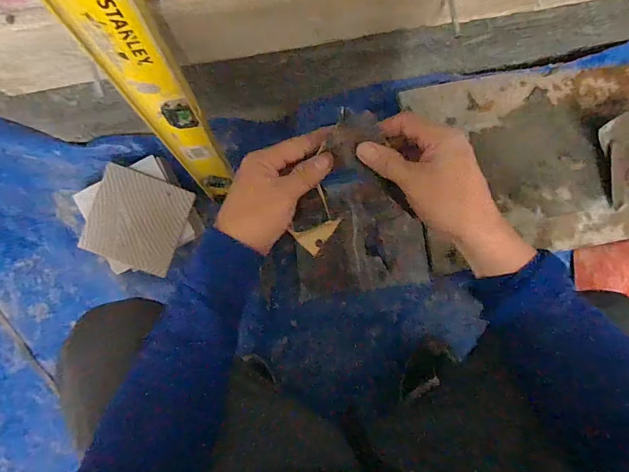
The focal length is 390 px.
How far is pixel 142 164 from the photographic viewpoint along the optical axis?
24.81 inches

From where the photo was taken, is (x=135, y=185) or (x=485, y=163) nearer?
(x=135, y=185)

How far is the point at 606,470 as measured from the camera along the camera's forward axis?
1.098 feet

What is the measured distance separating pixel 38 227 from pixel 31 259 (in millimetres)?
60

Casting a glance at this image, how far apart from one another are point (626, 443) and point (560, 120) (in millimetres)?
555

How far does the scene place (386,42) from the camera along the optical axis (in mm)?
500

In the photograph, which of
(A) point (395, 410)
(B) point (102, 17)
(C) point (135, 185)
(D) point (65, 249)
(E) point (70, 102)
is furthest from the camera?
(D) point (65, 249)

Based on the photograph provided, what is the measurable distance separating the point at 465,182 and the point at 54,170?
68.4 cm

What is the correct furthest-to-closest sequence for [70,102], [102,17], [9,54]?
[70,102] → [9,54] → [102,17]

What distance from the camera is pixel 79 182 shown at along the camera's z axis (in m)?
0.682

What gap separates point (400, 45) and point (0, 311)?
0.797 meters

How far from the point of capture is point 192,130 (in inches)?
17.10

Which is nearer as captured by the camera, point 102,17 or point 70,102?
point 102,17

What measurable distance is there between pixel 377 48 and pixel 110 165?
44.5 centimetres

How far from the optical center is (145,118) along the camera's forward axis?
15.27 inches

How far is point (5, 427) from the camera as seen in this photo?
28.14 inches

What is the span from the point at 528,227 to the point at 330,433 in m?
0.519

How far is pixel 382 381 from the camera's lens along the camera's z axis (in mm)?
444

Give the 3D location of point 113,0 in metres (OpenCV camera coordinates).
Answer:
(-0.132, -0.154, 0.254)

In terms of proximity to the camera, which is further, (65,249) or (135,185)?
(65,249)

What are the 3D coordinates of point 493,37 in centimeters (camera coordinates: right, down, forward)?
(25.2, -27.9, 54.6)

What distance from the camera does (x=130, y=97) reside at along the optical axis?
0.353m

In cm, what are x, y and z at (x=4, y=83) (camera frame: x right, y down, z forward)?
(-30.6, -15.0, 38.1)
